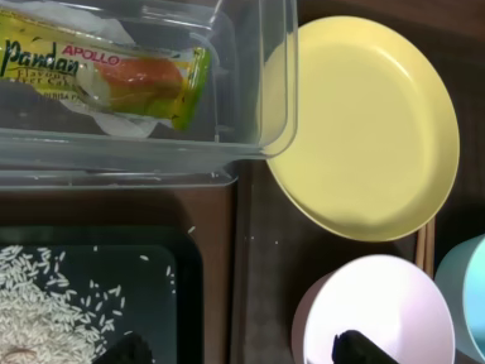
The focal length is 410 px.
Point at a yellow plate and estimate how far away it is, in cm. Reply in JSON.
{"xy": [365, 168], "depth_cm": 33.8}
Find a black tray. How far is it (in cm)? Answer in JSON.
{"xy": [163, 315], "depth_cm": 27.8}
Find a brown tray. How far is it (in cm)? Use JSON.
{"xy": [287, 252], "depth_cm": 31.1}
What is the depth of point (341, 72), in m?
0.341
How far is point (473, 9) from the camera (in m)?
0.409
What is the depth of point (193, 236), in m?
0.292
